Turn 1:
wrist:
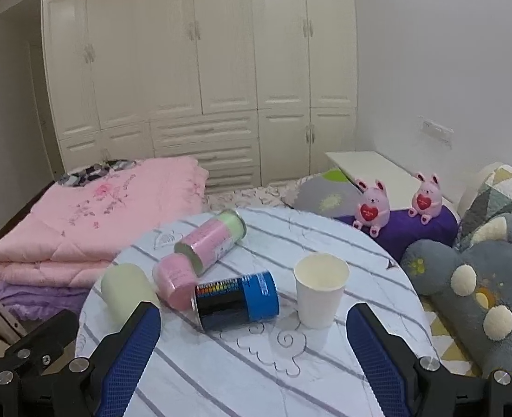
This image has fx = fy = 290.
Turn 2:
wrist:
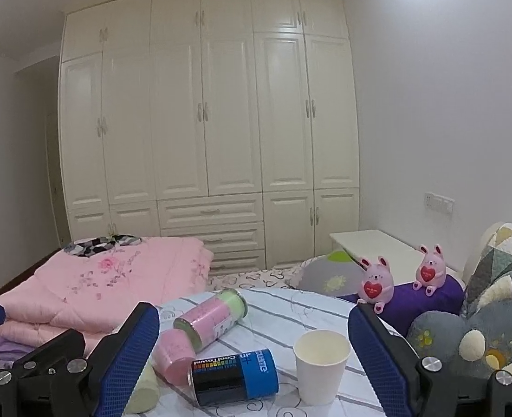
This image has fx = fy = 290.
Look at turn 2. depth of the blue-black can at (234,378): 303 mm
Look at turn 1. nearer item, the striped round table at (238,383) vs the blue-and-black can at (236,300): the striped round table
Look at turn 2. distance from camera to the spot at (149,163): 1985 mm
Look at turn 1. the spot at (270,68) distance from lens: 1869 mm
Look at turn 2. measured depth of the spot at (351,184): 2174 mm
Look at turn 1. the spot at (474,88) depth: 883 mm
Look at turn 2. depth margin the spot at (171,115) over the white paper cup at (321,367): 1674 mm
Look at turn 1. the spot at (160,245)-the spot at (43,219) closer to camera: the spot at (160,245)
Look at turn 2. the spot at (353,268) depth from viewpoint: 1332 mm
